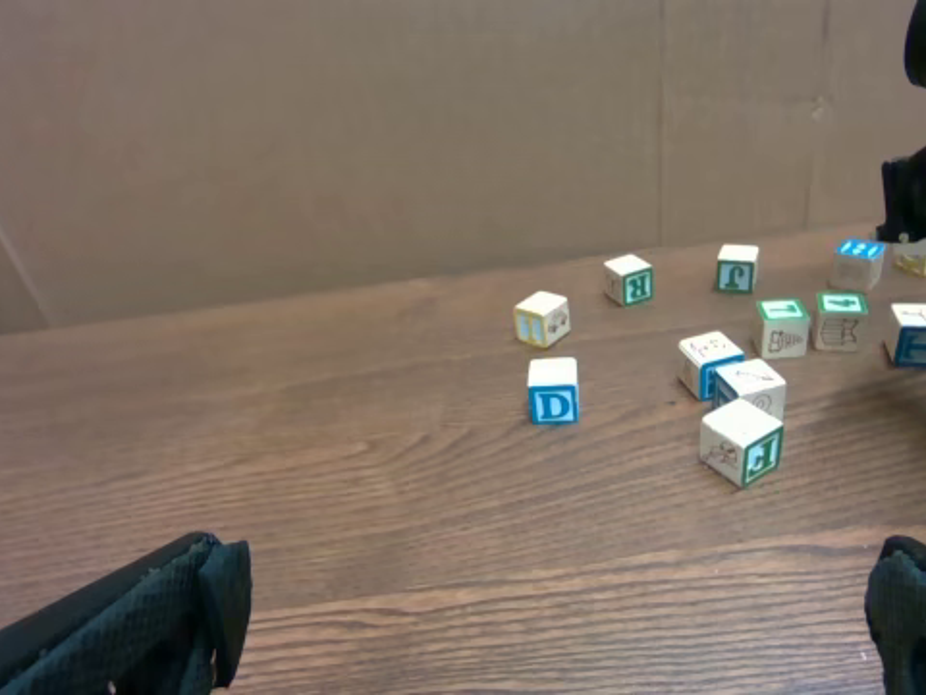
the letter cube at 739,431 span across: 4.7 cm
